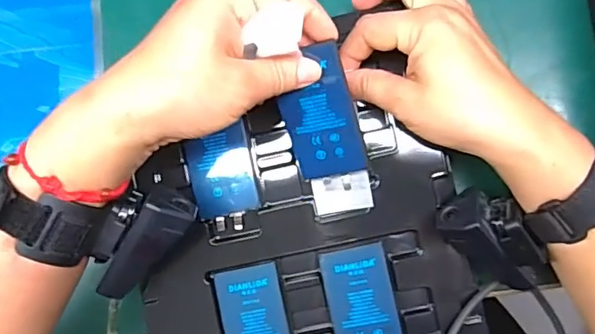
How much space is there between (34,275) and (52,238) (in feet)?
0.077

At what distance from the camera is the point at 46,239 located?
0.852 feet

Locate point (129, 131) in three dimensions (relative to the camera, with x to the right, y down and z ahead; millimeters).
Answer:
(-80, -17, 252)

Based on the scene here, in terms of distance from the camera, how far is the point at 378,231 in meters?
0.347

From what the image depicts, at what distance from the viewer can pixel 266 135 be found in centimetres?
36.5

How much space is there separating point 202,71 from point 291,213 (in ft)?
0.425

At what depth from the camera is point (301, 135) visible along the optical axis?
32.3 centimetres

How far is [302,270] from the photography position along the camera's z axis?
35.4cm

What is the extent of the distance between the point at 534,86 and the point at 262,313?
253 mm

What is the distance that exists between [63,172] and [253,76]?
0.103 m

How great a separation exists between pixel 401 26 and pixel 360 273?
0.526ft

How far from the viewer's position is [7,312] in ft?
0.865

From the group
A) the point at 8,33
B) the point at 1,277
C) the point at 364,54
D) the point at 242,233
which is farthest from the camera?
the point at 8,33

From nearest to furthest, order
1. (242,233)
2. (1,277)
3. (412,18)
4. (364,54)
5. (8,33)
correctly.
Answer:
1. (1,277)
2. (412,18)
3. (364,54)
4. (242,233)
5. (8,33)

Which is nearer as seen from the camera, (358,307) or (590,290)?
(590,290)

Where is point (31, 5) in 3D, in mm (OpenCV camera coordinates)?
(-216, -131, 431)

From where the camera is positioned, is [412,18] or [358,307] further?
[358,307]

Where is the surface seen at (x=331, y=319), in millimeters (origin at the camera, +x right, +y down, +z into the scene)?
(23, 102, 349)

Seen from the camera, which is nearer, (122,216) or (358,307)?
(122,216)

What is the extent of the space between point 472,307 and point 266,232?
141mm

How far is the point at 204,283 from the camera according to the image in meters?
0.357

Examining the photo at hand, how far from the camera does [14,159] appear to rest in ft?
0.845

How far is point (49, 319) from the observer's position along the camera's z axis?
0.293 meters
